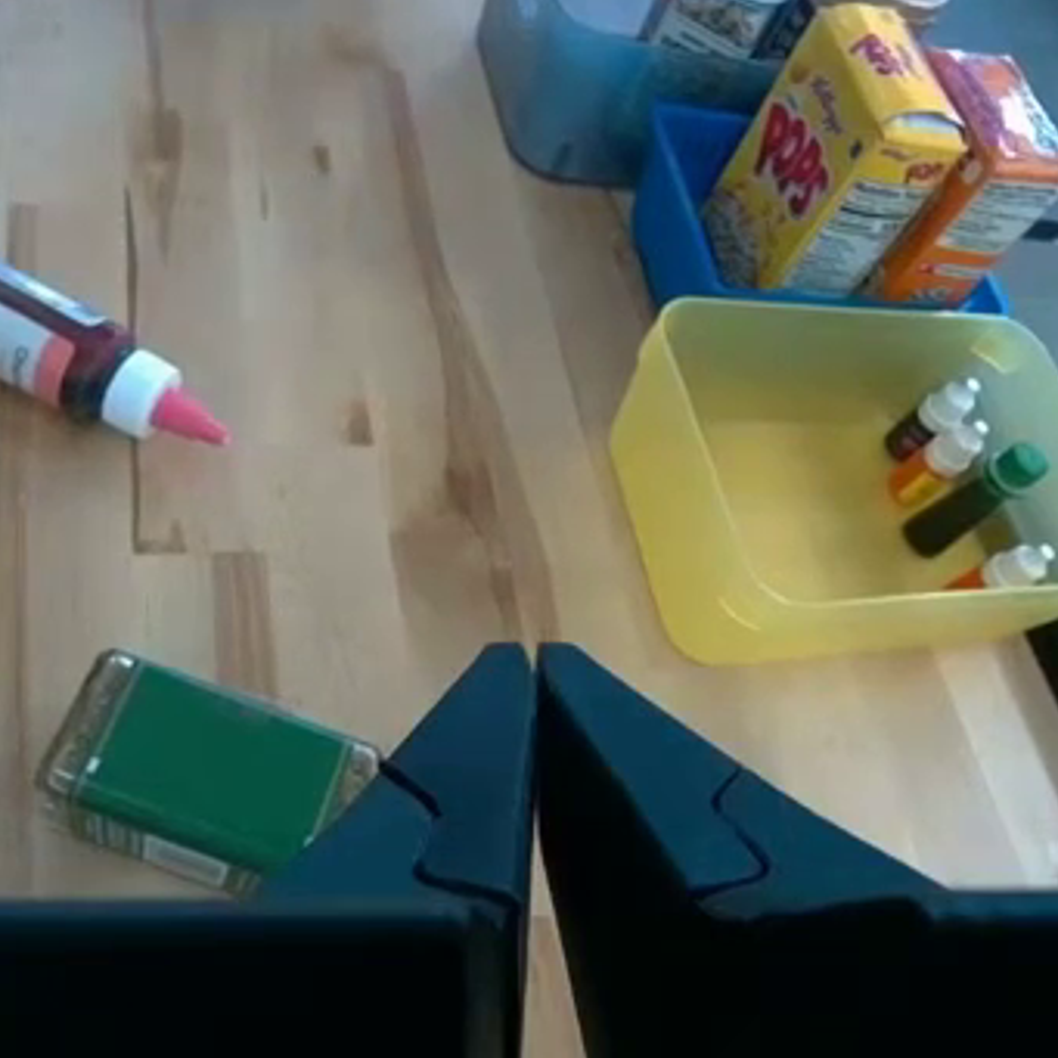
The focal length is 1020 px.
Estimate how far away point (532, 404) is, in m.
0.41
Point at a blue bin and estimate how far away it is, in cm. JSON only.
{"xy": [693, 138], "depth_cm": 45.4}
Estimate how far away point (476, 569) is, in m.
0.36
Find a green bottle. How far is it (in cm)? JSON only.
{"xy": [941, 525], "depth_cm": 41.8}
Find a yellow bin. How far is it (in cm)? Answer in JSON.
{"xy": [777, 386], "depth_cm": 42.2}
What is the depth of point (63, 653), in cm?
30.9
